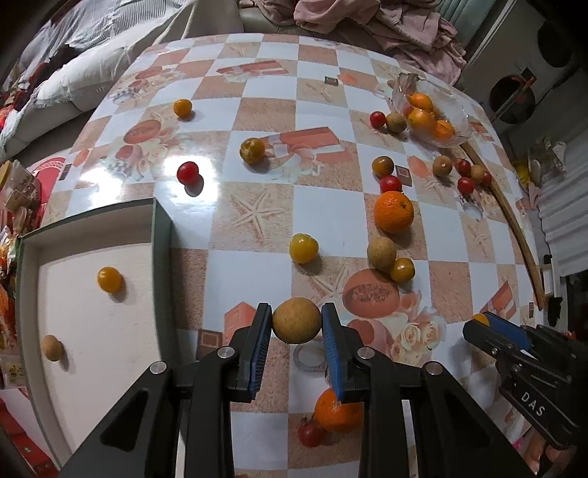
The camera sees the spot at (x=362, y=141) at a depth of 22.1cm.
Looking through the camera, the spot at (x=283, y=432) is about 13.5cm away.
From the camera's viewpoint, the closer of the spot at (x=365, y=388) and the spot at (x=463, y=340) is the spot at (x=365, y=388).
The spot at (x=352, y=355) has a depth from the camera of 7.9cm.
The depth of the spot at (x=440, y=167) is 21.0cm.
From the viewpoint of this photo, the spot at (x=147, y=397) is 4.9cm away.
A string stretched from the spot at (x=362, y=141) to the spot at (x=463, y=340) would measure 23.9cm.
